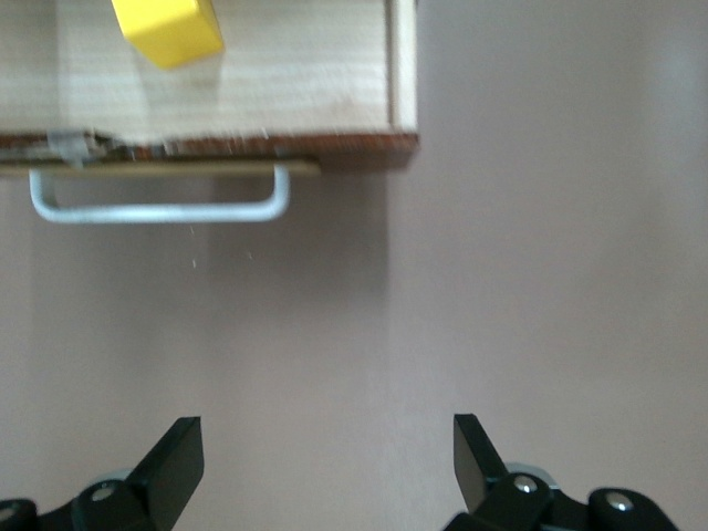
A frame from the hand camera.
[request] For alignment with the handle, what lateral step should the arm take (centimeters)? Roughly is fine.
[reply] 5 left
[request] How much up or down, in end-effector terms, separates the jaws' aim from the yellow block (centimeters)? Roughly is fine.
[reply] 19 up
[request] Sideways move to line up with the yellow block, please. Use centimeters. Roughly is fine.
[reply] 10 left
[request] how far forward along the gripper's pointing direction is the yellow block relative to the finger tips
Use centimeters. Roughly is fine. Digits only.
[reply] 12
[request] In the direction the gripper is pointing, how far off is the handle (centimeters)? Roughly is fine. Digits only.
[reply] 11
